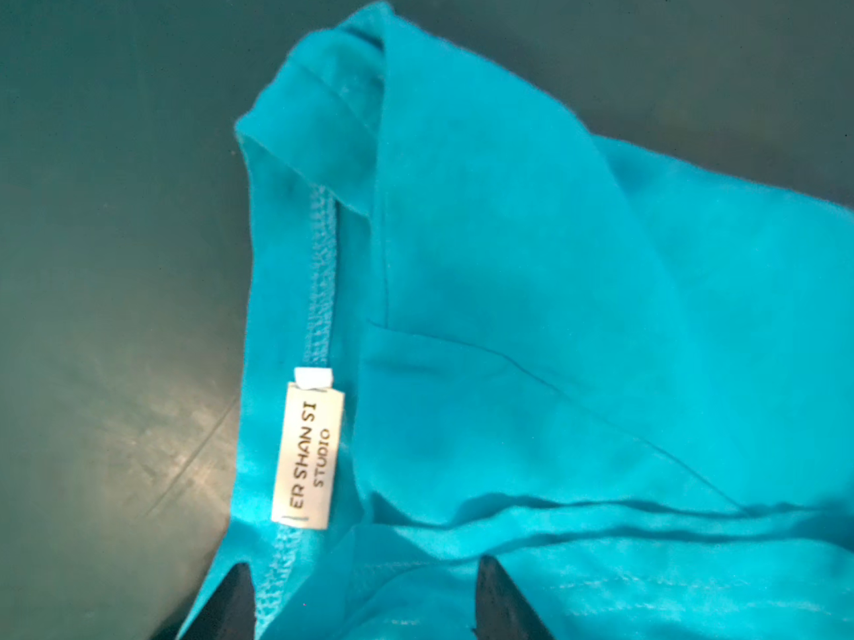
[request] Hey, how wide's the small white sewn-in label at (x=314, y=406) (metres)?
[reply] 0.016 metres
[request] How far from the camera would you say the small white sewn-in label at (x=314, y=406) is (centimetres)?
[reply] 12.4 centimetres
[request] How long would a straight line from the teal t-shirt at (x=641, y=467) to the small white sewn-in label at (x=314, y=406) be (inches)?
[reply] 3.5 inches
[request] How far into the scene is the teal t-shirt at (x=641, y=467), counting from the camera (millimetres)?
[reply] 118 millimetres
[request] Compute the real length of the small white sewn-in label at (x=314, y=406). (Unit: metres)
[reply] 0.039 metres
